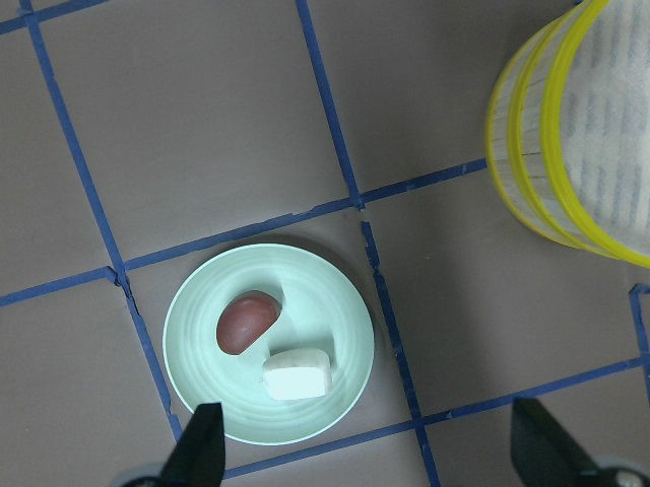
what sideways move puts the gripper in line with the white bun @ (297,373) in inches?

Left: 1.6 in.

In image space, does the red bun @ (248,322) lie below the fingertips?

No.

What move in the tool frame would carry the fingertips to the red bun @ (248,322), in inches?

Left: 3.3 in, then down: 1.6 in, then forward: 10.3 in.

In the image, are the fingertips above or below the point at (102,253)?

Below.

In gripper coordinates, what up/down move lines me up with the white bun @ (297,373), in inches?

Down: 3.5 in.

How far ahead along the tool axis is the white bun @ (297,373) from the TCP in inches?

10.3 in.

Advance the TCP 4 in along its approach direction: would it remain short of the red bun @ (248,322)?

Yes.

